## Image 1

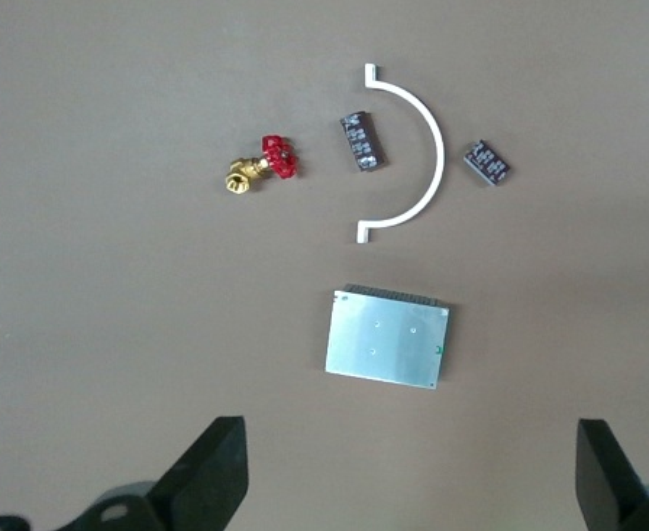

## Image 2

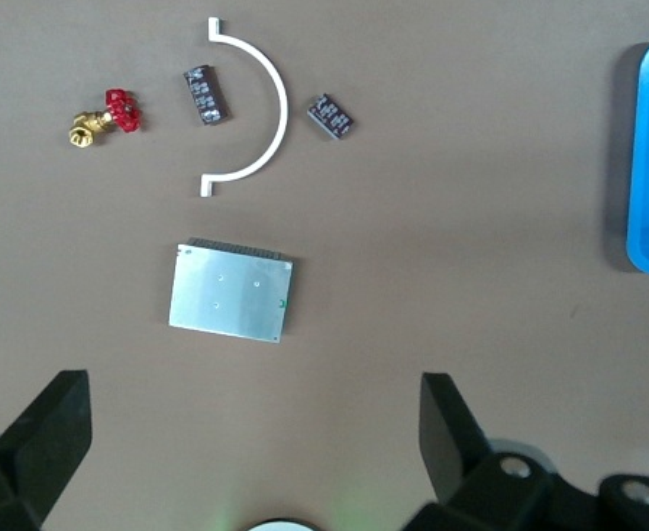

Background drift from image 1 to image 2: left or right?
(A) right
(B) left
(B)
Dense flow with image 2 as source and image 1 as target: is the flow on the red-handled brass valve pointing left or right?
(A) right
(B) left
(A)
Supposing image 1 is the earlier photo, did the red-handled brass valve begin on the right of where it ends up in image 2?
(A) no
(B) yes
(B)
